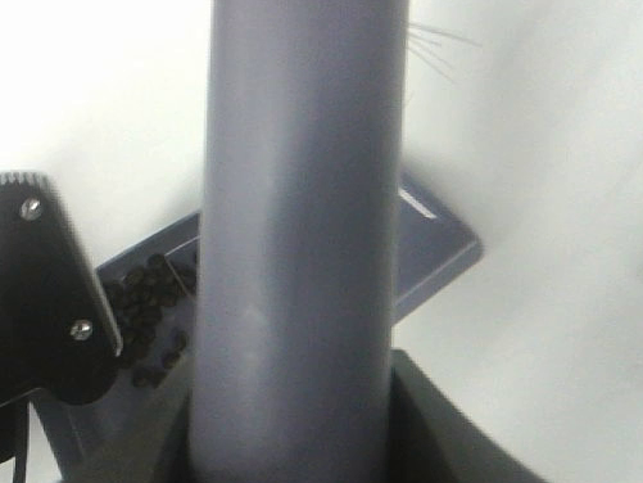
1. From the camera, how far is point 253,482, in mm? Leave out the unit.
88
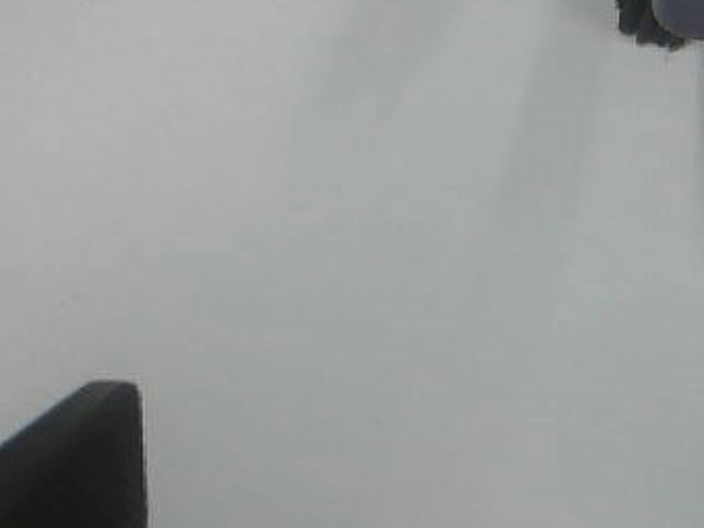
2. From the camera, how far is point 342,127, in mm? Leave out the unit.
452
